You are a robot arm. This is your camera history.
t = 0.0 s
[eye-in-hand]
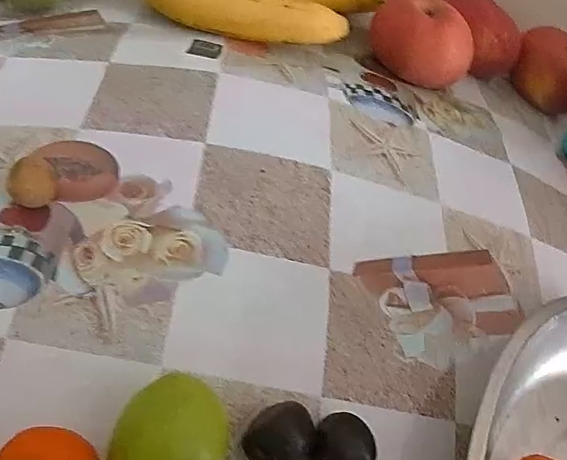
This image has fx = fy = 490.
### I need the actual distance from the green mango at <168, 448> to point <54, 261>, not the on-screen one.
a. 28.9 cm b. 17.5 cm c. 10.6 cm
c

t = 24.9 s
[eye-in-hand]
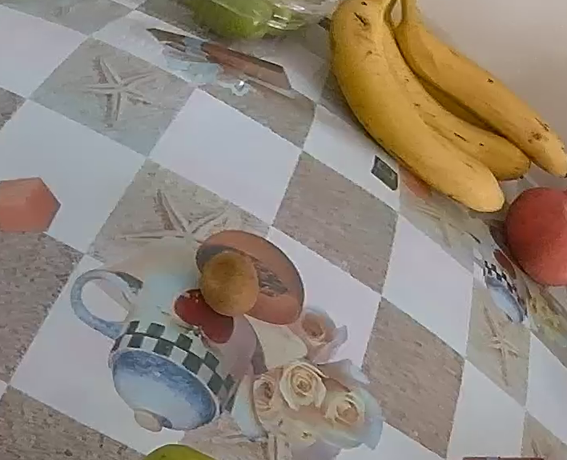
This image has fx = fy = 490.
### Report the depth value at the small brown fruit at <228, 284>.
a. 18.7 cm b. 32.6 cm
a

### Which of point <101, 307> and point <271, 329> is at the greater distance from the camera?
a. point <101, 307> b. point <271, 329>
b

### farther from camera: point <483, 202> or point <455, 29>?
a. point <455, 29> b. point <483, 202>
a

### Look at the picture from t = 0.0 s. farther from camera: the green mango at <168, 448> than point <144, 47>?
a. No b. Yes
a

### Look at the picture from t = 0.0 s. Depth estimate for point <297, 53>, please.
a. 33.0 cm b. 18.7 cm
a

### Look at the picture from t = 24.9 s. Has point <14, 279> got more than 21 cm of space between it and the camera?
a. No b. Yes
a

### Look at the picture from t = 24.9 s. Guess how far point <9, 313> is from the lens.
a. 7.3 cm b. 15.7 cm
b

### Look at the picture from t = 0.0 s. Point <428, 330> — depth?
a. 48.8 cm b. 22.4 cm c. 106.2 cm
b

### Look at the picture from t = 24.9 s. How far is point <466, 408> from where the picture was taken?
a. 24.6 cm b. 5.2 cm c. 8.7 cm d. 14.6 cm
a

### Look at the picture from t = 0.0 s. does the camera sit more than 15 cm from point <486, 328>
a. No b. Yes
b

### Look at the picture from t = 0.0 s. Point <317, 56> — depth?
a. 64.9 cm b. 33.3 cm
b

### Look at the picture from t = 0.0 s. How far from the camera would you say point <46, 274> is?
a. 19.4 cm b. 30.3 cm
a

